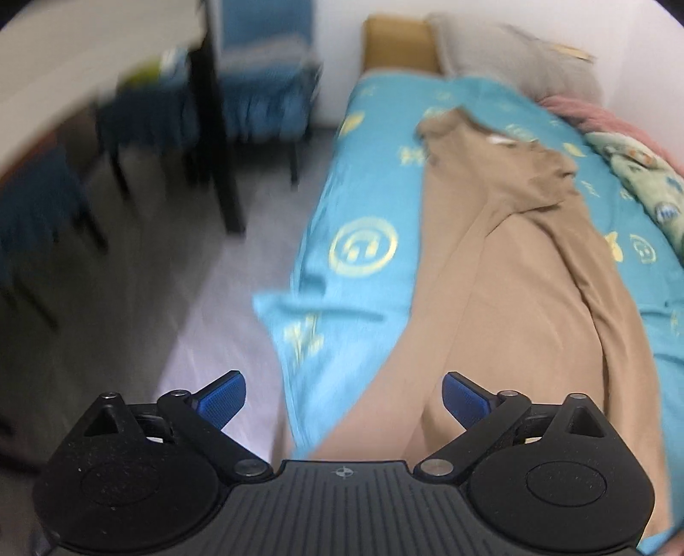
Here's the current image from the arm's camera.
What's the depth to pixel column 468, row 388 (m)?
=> About 0.112 meters from the camera.
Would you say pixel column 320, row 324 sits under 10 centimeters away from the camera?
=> No.
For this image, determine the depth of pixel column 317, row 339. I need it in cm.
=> Roughly 25.9 centimeters.
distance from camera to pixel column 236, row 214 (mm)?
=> It's about 813 millimeters away.
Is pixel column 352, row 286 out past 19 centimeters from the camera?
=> Yes.
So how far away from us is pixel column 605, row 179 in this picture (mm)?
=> Estimated at 521 millimeters.
